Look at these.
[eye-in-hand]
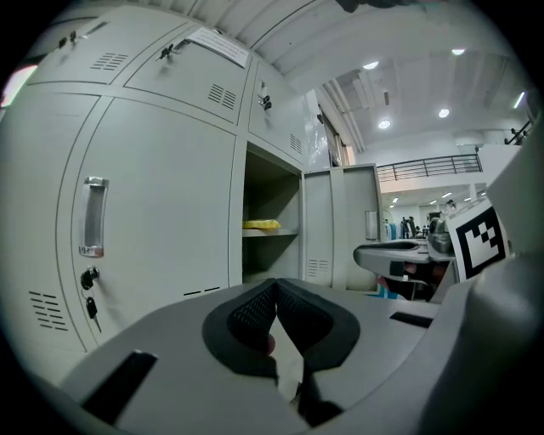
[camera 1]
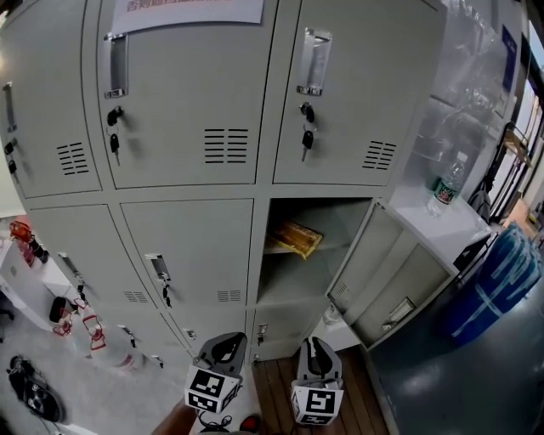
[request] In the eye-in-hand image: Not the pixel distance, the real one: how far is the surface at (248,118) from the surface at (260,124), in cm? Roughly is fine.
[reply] 4 centimetres
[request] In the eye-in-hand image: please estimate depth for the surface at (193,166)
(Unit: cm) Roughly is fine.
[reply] 19 centimetres
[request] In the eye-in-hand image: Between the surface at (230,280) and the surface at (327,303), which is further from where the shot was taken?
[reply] The surface at (230,280)
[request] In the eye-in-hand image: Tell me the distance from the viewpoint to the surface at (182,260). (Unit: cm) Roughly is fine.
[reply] 17 centimetres
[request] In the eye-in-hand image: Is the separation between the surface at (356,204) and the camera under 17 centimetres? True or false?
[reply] False
